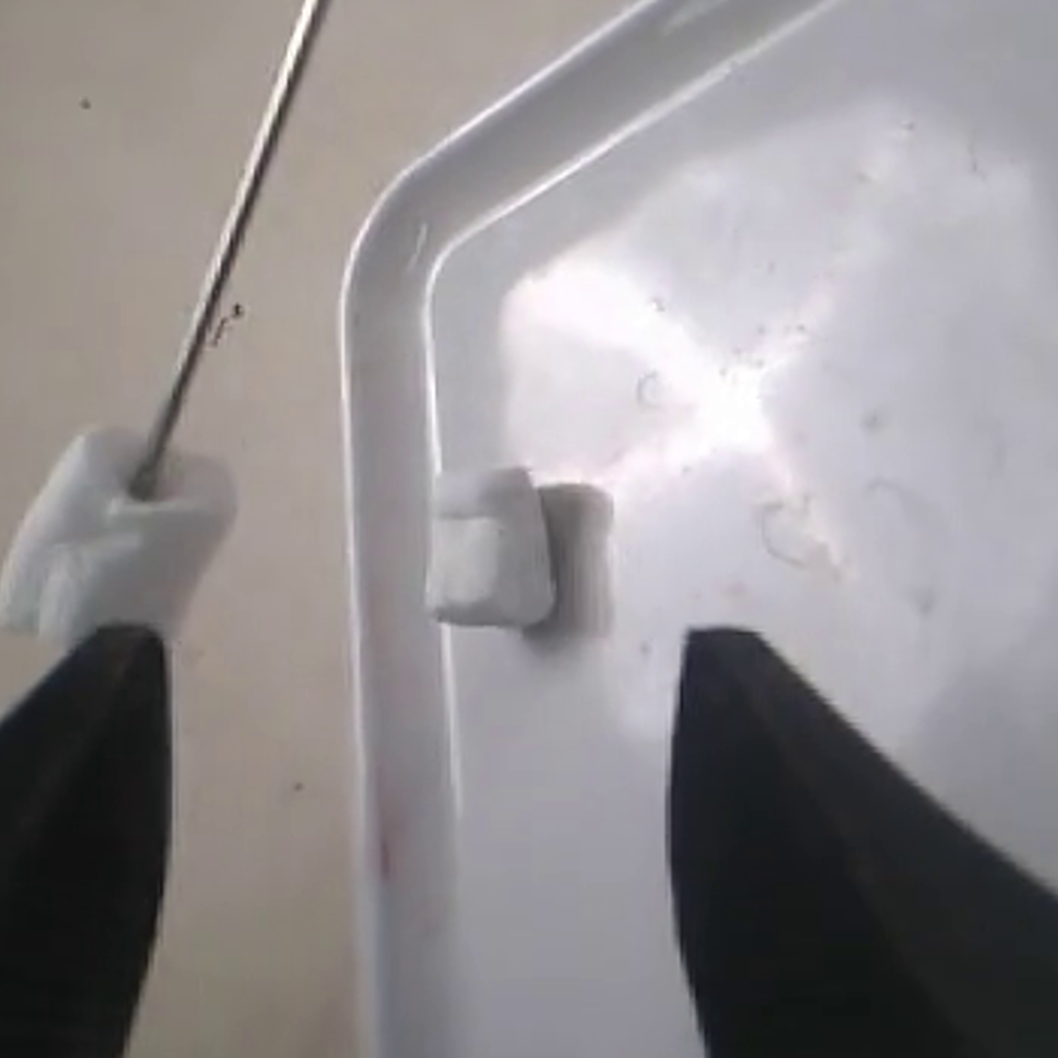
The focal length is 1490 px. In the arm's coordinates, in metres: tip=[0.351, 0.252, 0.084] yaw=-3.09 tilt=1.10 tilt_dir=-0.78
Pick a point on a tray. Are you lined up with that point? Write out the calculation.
Tray: at (914, 294)
Spot straight below the gripper: (1055, 799)
Gap right in the picture ≈ -0.012 m
Gap up in the picture ≈ 0.068 m
Picture right, in the arm's axes = (cos(yaw), sin(yaw)) = (cos(-3.09), sin(-3.09)) = (-0.999, -0.052)
Picture up, in the arm's axes = (-sin(yaw), cos(yaw)) = (0.052, -0.999)
Move = gap right × picture right + gap up × picture up = -0.012 × (-0.999, -0.052) + 0.068 × (0.052, -0.999) = (0.016, -0.067) m
New position = tip + move = (0.351, 0.252) + (0.016, -0.067) = (0.367, 0.185) m
Length of the move = √(0.016² + (-0.067)²) = 0.069 m
Lined up (within 0.02 m)? 0.069 ≥ 0.02, so no
